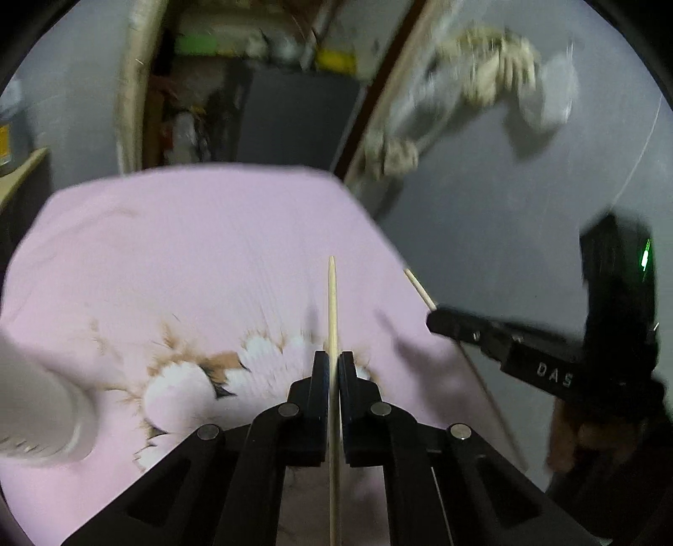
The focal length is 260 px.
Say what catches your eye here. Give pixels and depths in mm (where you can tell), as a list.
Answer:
- wooden chopstick (332, 303): 151 mm
- white cylindrical holder (38, 403)
- pink flowered cloth (189, 261): 207 mm
- dark cabinet (295, 122): 883 mm

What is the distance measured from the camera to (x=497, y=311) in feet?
1.988

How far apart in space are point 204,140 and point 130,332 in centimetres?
154.1

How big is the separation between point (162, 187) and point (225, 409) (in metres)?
0.261

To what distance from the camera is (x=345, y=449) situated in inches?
2.67

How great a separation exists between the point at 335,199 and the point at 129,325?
311mm

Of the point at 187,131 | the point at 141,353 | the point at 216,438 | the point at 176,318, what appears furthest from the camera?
the point at 187,131

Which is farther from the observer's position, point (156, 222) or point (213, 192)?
point (213, 192)

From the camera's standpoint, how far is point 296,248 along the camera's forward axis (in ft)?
0.877

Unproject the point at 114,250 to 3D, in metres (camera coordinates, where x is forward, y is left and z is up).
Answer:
(0.173, 0.200, 0.038)

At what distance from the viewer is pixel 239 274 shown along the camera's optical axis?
0.722ft

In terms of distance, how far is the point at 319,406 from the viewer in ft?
0.269

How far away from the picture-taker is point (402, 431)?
6.8 centimetres

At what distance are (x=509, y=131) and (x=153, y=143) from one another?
5.098 feet

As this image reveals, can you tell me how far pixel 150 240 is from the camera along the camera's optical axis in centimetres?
19.8

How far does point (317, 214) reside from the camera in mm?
320

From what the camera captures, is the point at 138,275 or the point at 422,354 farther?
the point at 422,354

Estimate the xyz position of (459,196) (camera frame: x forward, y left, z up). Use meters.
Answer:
(0.647, -0.366, 0.277)
